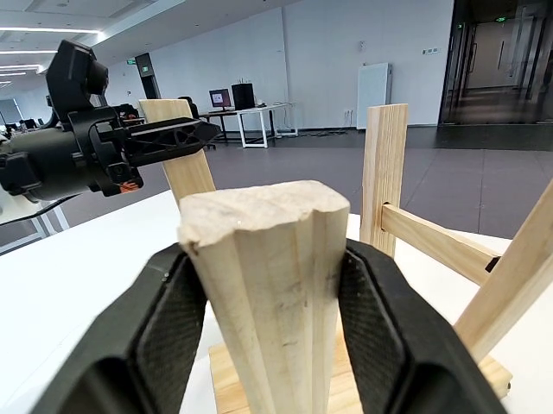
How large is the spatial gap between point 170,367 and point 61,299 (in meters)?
0.455

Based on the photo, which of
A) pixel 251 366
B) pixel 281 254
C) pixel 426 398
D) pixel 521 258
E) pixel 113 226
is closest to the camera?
pixel 426 398

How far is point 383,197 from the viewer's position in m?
0.219

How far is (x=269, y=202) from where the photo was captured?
83 mm

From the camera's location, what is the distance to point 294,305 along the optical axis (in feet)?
0.281

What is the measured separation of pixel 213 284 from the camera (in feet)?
0.246

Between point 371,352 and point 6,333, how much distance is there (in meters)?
0.489

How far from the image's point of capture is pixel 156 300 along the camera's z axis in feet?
0.208

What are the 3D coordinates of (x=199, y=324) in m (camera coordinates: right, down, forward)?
(-0.025, 0.034, 0.087)

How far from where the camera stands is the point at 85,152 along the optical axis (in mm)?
181

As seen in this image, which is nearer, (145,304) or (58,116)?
(145,304)

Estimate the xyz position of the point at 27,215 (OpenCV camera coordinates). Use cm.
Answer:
(-19.2, -0.6, 20.2)

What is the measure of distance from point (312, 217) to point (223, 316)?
42 millimetres

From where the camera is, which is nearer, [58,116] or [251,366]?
[251,366]

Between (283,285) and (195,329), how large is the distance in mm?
31

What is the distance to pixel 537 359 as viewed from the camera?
9.54 inches

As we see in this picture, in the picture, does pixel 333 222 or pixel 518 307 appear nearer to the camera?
pixel 333 222

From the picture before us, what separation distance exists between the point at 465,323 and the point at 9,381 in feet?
1.430

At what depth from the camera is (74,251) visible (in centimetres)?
53.1

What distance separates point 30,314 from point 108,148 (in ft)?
1.177

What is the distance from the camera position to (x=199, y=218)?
0.250 feet

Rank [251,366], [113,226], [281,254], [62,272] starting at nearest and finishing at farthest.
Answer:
[281,254], [251,366], [62,272], [113,226]

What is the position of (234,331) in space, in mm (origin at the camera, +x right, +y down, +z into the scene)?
(-13, 35, 85)
